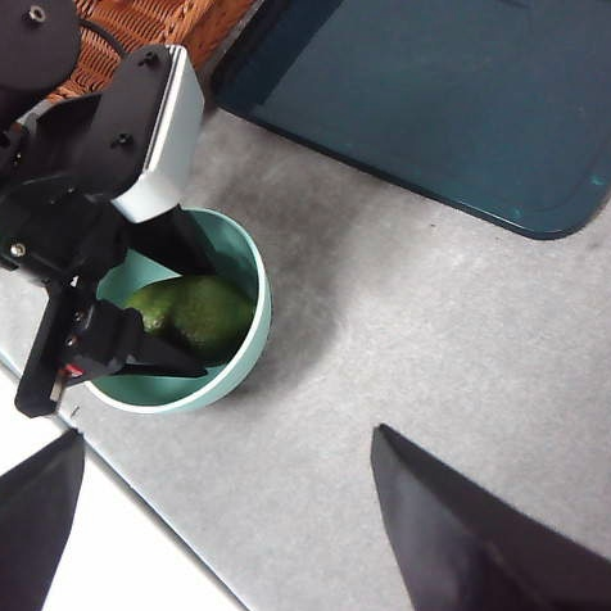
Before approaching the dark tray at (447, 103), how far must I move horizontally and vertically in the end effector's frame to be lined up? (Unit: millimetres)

133 mm to the right and 59 mm up

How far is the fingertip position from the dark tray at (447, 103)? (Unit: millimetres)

About 303 mm

